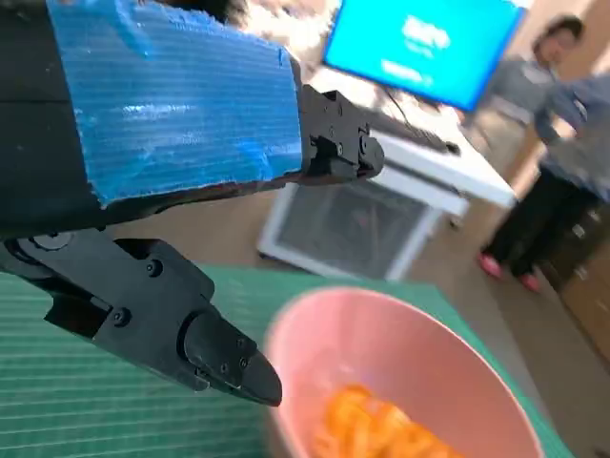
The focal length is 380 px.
1. In the actual world, point (422, 207) is how far from point (42, 359) (cm)? No need to be exact.
Estimated: 125 centimetres.
2. How far away does point (505, 248) sit from the point where this was shot (cm)? No need to be exact.
Roughly 236 centimetres from the viewpoint.
3. Distance of point (42, 359) from the lens (cm)? No need to be exact.
About 28 centimetres from the camera.
4. Tell me how far into the scene point (422, 207) sits, measured from the camera. Answer in cm. No need to be exact.
Point (422, 207) sits about 135 centimetres away.
5. Is point (567, 355) at a shallower depth than point (373, 69)? Reply YES or NO.
NO
6. depth of point (576, 210)
Answer in cm. No need to be exact.
Approximately 210 centimetres.
7. Quick one: depth of point (216, 218) (cm)? No need to be exact.
Looks like 174 centimetres.
